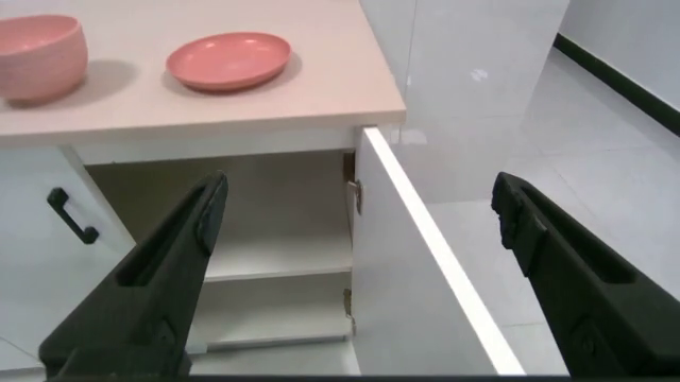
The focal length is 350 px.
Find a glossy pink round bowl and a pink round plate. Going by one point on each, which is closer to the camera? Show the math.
Glossy pink round bowl: at (44, 48), depth ≈ 38.2 cm
Pink round plate: at (227, 62), depth ≈ 49.8 cm
Comparison: 38.2 < 49.8
Closer: glossy pink round bowl
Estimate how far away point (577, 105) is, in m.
1.62
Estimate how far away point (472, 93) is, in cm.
104.4
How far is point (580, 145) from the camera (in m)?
1.44
